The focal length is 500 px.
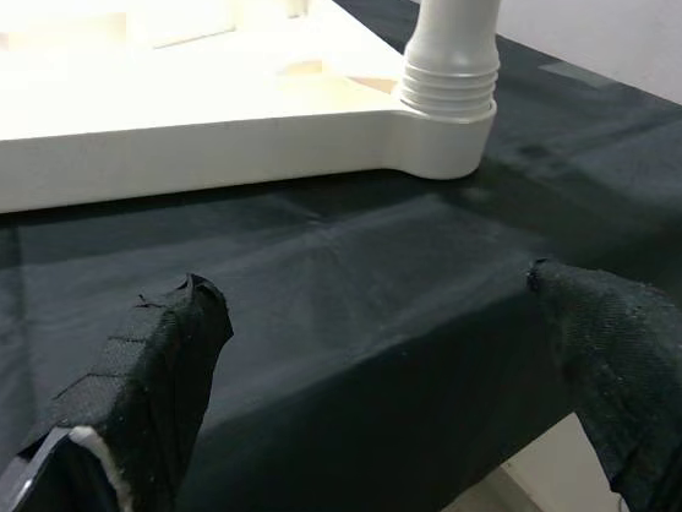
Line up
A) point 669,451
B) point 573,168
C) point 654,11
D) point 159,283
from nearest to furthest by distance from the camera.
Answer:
point 669,451, point 159,283, point 573,168, point 654,11

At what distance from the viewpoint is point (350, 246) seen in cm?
23.7

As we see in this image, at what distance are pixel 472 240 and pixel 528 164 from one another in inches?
3.98

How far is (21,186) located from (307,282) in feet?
0.468

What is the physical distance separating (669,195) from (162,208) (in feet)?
0.977

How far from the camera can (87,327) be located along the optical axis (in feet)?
0.615

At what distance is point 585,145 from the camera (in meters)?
0.347

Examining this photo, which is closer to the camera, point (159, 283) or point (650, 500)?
point (650, 500)

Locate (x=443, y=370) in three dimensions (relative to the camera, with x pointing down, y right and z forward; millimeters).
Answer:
(48, 43, 206)

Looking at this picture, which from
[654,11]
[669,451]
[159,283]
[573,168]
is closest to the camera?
[669,451]

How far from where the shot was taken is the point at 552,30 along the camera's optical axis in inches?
20.78

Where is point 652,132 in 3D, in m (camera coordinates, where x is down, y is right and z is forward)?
(-0.096, 0.243, 0.377)

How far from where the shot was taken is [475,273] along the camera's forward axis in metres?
0.227

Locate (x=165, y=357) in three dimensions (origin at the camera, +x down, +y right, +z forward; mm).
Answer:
(15, -27, 75)

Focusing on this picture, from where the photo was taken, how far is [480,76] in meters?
0.255

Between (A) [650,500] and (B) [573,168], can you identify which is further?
(B) [573,168]

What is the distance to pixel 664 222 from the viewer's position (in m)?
0.276

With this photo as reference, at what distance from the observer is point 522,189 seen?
11.39 inches

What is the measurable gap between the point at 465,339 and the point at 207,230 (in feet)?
0.426

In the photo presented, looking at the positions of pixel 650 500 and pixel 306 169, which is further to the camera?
pixel 306 169

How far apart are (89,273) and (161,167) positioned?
0.065m

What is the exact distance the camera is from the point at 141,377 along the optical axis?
0.223 ft
